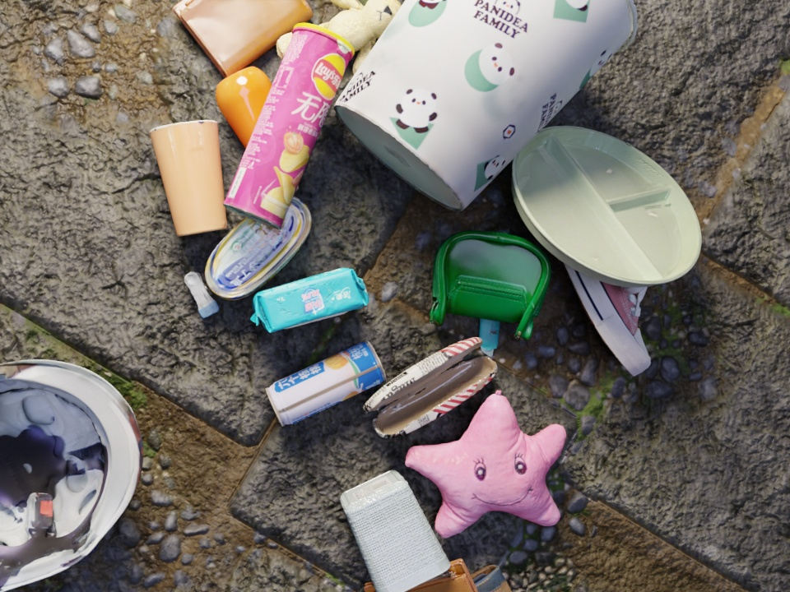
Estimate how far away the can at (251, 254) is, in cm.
88.0
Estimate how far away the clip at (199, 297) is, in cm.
89.1
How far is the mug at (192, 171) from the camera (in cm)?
86.5
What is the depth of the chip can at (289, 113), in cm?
81.9
